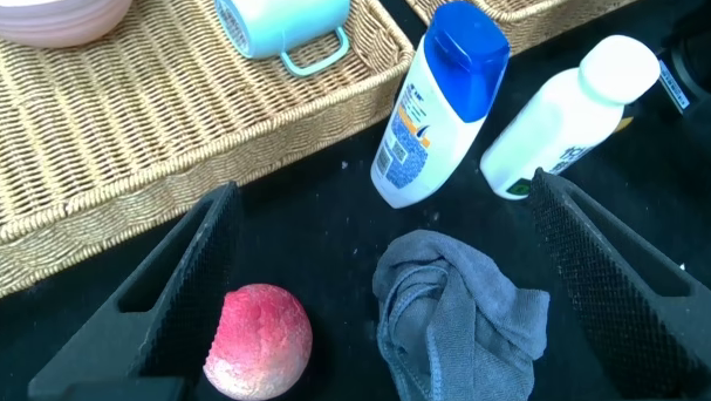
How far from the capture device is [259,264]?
28.5 centimetres

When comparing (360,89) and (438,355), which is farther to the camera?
(360,89)

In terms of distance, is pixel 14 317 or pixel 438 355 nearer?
pixel 438 355

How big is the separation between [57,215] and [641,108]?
549 millimetres

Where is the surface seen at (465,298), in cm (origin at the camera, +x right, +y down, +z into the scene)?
(7.1, 6.3, 24.3)

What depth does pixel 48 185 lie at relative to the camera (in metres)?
0.274

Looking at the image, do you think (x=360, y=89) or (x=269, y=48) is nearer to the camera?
(x=360, y=89)

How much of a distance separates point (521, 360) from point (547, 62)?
0.342m

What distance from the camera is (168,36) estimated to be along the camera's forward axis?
0.348 meters

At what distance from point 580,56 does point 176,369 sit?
519mm

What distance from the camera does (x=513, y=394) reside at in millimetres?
215

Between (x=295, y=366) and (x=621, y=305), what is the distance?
18.0 centimetres

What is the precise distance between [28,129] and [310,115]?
0.220 meters

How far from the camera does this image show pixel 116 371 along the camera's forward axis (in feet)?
0.204

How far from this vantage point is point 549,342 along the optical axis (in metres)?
0.296

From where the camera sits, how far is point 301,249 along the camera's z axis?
0.295m

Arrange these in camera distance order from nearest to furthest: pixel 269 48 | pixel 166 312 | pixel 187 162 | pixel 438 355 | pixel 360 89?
pixel 166 312 < pixel 438 355 < pixel 187 162 < pixel 360 89 < pixel 269 48

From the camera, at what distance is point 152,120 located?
0.311 meters

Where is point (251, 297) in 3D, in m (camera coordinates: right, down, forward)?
(-0.059, 0.055, 0.216)

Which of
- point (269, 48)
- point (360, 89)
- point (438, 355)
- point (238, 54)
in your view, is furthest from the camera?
point (238, 54)

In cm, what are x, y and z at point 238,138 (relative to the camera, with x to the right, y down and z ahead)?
(-7.7, -4.1, 25.0)

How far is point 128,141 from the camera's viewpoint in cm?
29.9

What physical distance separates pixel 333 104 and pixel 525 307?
0.634 ft
